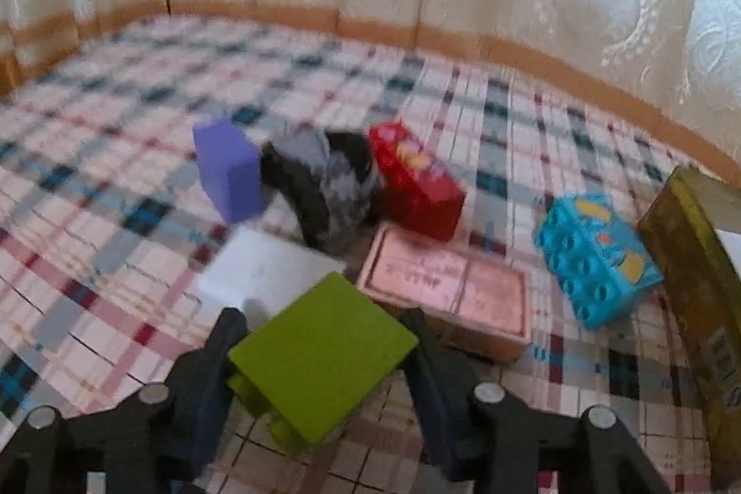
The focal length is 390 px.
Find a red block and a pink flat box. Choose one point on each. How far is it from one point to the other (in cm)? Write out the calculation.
Red block: at (416, 178), depth ≈ 17.1 cm
Pink flat box: at (449, 288), depth ≈ 14.9 cm
Gap across the image ≈ 4.6 cm
Depth gap = 17.1 − 14.9 = 2.2 cm
Total distance = √(gap across the image² + depth gap²) = √(4.6² + 2.2²) = 5.1 cm
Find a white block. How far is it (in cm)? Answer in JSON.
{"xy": [262, 275], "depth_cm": 14.4}
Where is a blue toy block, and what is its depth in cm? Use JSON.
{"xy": [597, 268], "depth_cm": 14.7}
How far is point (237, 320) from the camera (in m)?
0.110
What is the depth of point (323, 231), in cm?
16.1
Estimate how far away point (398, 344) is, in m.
0.095
